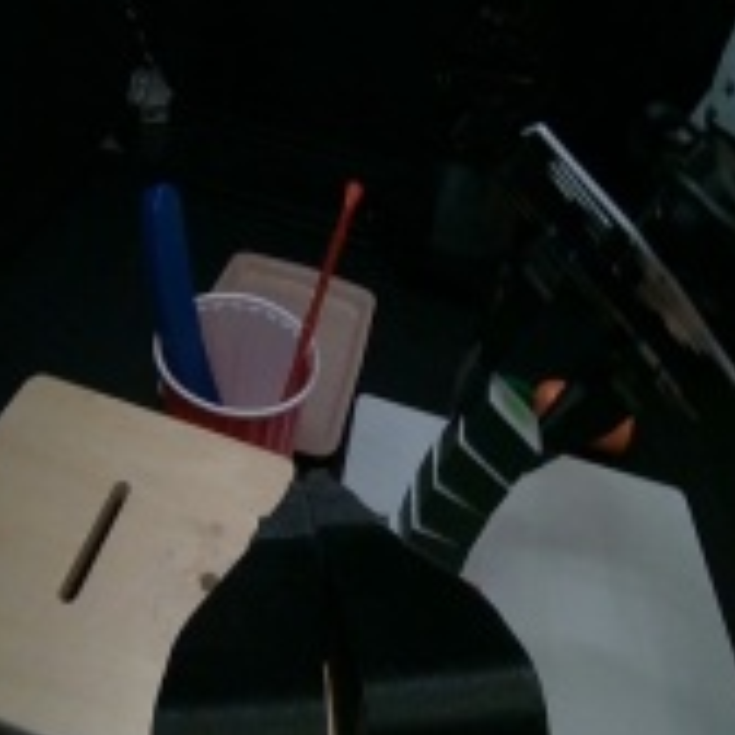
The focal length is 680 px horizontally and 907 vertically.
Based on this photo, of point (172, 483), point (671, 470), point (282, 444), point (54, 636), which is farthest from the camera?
point (671, 470)

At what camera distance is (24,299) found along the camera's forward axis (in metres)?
0.551

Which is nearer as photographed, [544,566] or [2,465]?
[2,465]

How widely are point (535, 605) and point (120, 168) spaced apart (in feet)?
1.848

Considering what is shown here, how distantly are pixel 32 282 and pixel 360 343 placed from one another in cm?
29.1

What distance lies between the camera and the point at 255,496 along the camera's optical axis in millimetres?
305

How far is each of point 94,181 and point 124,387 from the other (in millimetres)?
285

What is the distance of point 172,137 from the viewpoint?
80.5 cm

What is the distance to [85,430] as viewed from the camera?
310mm

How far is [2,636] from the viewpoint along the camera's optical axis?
0.232 meters

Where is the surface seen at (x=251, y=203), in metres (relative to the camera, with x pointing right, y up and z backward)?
(-0.128, 0.135, -0.737)

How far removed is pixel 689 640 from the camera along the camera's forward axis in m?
0.444

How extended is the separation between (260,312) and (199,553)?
177 mm

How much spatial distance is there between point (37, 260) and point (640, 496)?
1.742 ft

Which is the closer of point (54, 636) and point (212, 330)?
point (54, 636)

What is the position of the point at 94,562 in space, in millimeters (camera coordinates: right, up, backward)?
(-117, -62, -275)

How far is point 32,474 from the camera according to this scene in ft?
0.933

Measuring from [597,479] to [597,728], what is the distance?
179 millimetres

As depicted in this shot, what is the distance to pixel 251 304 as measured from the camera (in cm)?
43.2

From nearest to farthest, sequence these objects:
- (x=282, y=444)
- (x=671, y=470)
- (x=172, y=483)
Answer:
1. (x=172, y=483)
2. (x=282, y=444)
3. (x=671, y=470)

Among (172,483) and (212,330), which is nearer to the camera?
(172,483)

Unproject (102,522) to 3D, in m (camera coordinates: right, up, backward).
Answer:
(-0.115, -0.051, -0.282)

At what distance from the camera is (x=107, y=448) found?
30.4 centimetres
